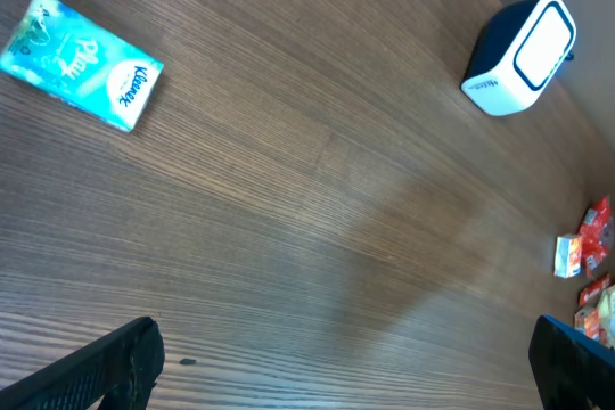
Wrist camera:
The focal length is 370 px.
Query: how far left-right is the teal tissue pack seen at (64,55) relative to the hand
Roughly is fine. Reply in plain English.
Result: 17 cm to the left, more or less.
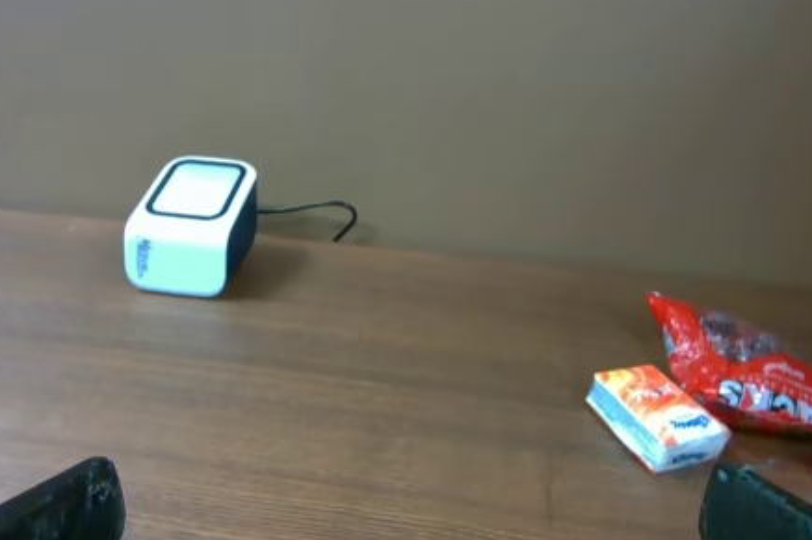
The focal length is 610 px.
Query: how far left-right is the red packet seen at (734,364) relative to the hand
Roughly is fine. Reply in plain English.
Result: 22 cm to the right, more or less.
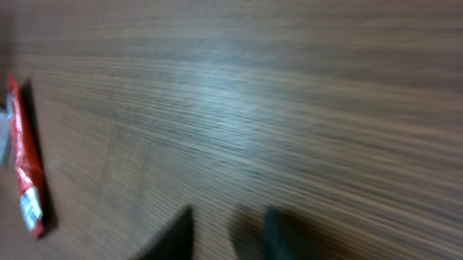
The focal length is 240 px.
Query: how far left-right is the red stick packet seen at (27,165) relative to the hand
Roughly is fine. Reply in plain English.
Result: 16 cm to the left, more or less.
